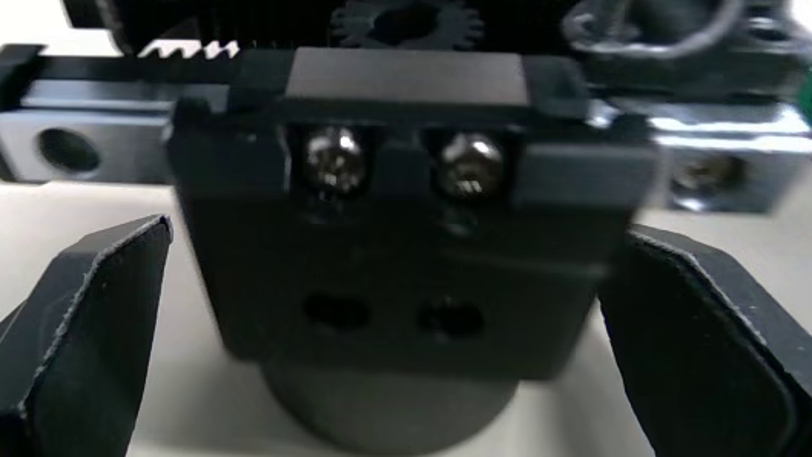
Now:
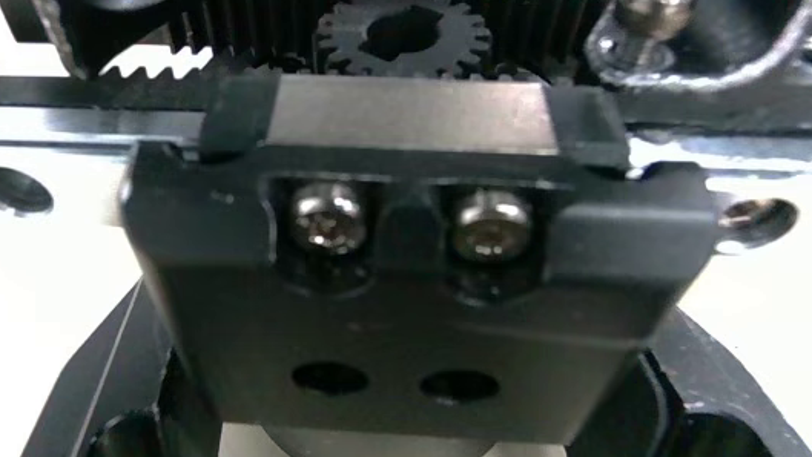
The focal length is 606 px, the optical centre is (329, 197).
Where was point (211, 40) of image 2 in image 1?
[236, 35]
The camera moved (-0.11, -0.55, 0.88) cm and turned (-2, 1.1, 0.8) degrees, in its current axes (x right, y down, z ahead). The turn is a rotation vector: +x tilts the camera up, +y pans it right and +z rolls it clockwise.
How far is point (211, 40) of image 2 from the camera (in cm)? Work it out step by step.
Match in image 1: (236, 35)
Lens distortion: small
Without the rotation = (236, 35) rotated by (2, -1.1, -0.8) degrees = (221, 13)
Disparity in y = 13 - 40 = -27 px
Pixels from centre = 13 - 197 = -184 px
Depth = (focal length · move down - pixels from centre · move ahead) / disparity = (606 · (-0.55) - (-184) · 0.88) / (-27) = (-333.3 - (-161.92)) / (-27) = -171.38 / (-27) = 6.3 cm
